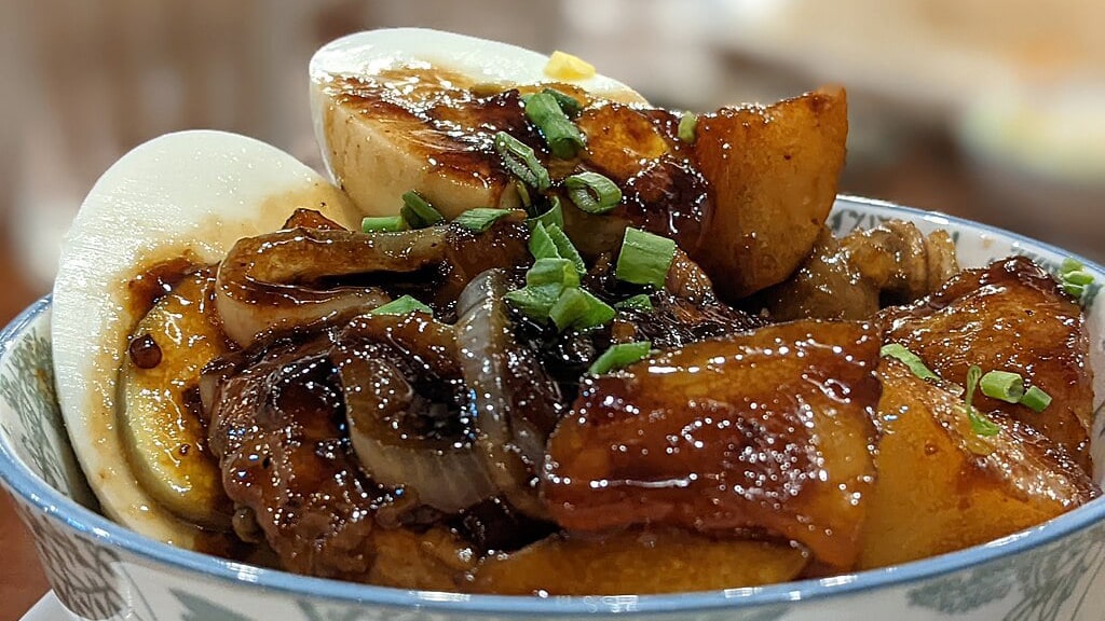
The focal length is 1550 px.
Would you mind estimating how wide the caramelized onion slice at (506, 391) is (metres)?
roughly 0.011 metres
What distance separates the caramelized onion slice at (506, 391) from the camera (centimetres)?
roughly 20.5 centimetres
